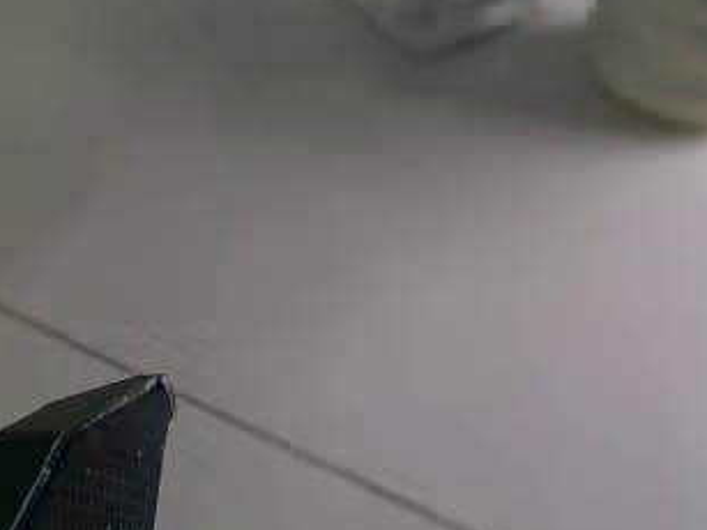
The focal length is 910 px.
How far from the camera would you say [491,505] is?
0.904 ft

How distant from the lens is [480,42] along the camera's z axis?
469 mm

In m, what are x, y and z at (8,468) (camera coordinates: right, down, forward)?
(-0.027, 0.016, 0.071)

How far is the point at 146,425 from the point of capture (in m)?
0.091

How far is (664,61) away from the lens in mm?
422

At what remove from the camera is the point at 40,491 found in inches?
2.66

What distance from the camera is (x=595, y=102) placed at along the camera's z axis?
1.445ft

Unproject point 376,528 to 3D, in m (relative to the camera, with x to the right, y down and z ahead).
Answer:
(0.007, 0.078, 0.265)

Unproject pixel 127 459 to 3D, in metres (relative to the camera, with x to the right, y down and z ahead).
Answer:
(-0.021, 0.018, 0.085)

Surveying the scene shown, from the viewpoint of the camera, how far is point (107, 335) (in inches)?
12.07

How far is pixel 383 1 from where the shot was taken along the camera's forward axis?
1.561ft

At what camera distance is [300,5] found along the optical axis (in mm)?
464
